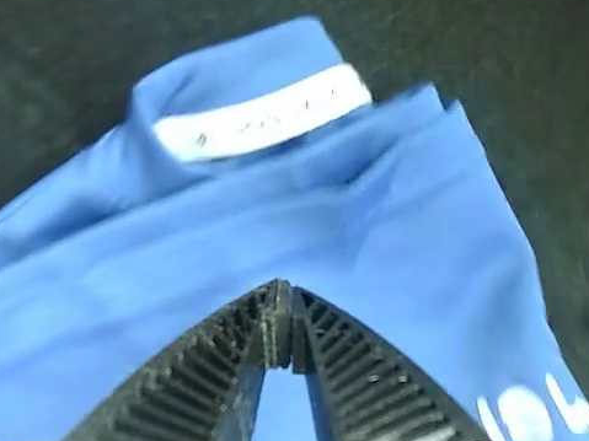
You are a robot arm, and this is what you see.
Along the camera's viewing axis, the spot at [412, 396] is 3.7in out.
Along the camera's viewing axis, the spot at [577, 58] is 7.3in out.
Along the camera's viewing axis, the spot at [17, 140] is 6.8in out.
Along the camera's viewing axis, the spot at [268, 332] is 4.7in out.
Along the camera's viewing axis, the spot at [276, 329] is 4.8in out.
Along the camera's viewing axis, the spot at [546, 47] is 7.2in out.
